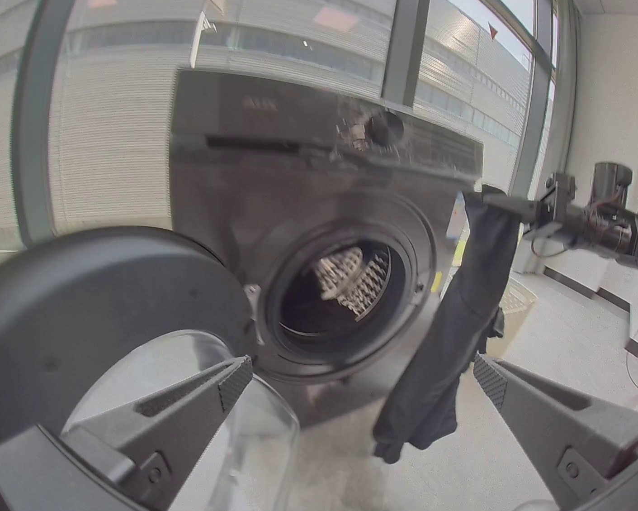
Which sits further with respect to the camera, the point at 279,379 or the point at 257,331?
the point at 279,379

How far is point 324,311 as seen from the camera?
23.68 inches

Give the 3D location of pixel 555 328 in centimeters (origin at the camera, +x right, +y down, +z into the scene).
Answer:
(146.9, 50.0, 100.6)

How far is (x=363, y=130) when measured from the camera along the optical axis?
1.018 ft

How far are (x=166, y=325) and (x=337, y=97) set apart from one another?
329 millimetres

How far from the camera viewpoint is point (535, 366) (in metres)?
0.772

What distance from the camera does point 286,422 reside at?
0.245m

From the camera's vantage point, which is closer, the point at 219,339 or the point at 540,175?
the point at 219,339

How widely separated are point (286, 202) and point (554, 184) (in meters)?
0.351

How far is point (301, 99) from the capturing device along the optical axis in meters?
0.270

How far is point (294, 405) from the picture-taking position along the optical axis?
548mm

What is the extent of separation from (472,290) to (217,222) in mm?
360

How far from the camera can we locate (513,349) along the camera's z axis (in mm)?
892

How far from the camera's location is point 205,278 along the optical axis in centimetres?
21.4

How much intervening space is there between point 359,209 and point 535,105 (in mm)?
2168

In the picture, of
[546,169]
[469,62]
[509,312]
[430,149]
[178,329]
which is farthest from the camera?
[546,169]

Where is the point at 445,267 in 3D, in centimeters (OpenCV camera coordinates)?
(31.0, 3.3, 52.9)
